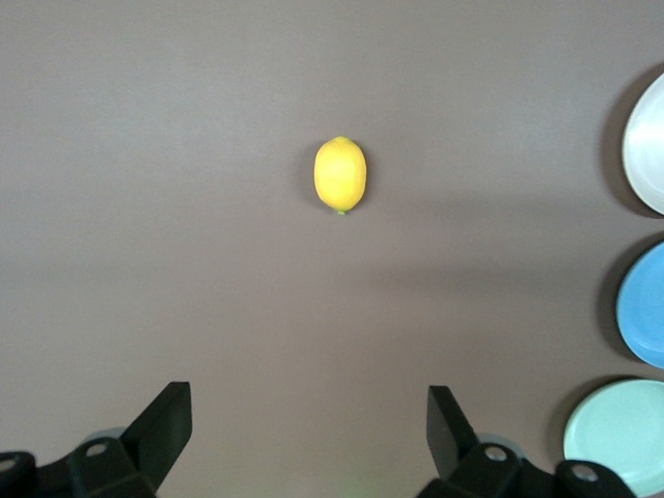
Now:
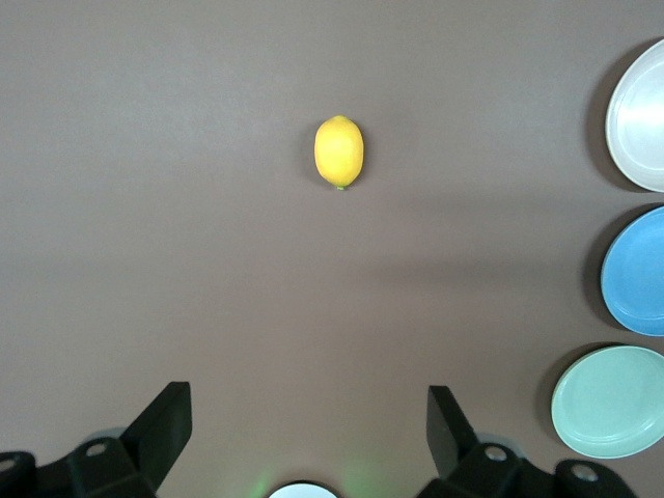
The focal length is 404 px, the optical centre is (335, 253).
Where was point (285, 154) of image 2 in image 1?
[283, 175]
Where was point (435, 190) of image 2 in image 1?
[441, 214]
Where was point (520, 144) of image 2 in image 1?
[531, 167]
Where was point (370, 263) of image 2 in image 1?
[373, 290]
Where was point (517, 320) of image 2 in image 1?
[527, 350]
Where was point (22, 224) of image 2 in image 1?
[2, 247]
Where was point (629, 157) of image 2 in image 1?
[646, 181]
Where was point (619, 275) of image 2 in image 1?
[636, 305]
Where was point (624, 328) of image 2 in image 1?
[641, 361]
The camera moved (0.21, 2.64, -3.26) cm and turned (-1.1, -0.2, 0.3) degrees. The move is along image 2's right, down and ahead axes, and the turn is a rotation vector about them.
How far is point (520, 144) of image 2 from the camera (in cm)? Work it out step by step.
In image 1: (531, 167)
Lens distortion: small
With the camera's turn undone = (531, 167) rotated by (1.1, 0.2, -0.3) degrees = (533, 158)
Disparity in y = 158 - 144 = 14 px
Pixels from centre = 158 - 253 = -95 px
Depth = (focal length * move down - pixels from centre * move ahead) / disparity = (404 * 2.64 - (-95) * (-3.26)) / 14 = (1066.56 - 309.7) / 14 = 756.86 / 14 = 54.1 cm
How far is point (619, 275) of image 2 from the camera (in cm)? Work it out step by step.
In image 1: (636, 305)
Lens distortion: small
With the camera's turn undone = (636, 305) rotated by (1.1, 0.2, -0.3) degrees = (638, 296)
Disparity in y = 296 - 275 = 21 px
Pixels from centre = 296 - 253 = 43 px
Depth = (focal length * move down - pixels from centre * move ahead) / disparity = (404 * 2.64 - 43 * (-3.26)) / 21 = (1066.56 - (-140.18)) / 21 = 1206.74 / 21 = 57.5 cm
